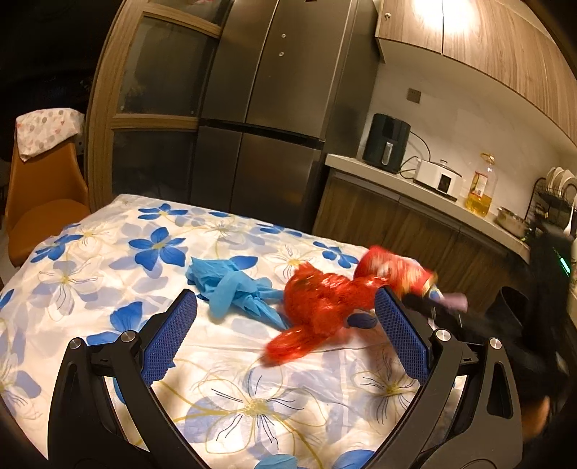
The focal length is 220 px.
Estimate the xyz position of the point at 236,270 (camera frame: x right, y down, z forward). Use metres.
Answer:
(-0.053, 0.043, 0.228)

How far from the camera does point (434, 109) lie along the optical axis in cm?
97.6

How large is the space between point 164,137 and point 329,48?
90.5cm

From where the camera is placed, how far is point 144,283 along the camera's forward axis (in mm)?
212

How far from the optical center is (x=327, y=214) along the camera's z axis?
949mm

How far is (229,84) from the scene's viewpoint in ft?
2.835

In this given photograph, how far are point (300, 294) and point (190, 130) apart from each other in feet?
3.881

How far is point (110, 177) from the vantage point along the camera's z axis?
0.755 m

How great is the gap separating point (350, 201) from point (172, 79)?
1095 mm

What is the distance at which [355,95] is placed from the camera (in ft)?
2.883

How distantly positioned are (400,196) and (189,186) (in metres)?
1.112

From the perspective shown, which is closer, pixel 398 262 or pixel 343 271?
pixel 398 262

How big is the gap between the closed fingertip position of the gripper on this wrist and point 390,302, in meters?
0.063

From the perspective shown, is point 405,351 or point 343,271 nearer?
point 405,351

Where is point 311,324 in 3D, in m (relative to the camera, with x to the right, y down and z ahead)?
(0.024, 0.089, 0.192)

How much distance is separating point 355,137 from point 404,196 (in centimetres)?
54.8

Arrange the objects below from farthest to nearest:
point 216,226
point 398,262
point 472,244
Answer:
point 472,244
point 216,226
point 398,262

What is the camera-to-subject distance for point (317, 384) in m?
0.163

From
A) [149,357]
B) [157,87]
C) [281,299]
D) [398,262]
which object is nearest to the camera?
[149,357]

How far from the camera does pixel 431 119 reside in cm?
100.5

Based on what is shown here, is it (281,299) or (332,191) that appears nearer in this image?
(281,299)

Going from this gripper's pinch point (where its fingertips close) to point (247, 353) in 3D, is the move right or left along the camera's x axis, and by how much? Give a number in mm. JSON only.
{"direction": "left", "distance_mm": 36}

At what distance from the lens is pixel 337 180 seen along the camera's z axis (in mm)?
885

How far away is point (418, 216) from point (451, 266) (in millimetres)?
268

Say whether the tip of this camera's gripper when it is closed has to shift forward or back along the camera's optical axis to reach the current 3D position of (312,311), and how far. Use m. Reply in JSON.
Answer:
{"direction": "forward", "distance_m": 0.063}

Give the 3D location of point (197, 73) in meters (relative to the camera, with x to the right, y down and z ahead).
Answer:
(-0.507, -0.893, 0.940)

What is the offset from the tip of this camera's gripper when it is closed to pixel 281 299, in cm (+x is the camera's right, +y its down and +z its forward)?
(-0.6, 5.0, 12.6)
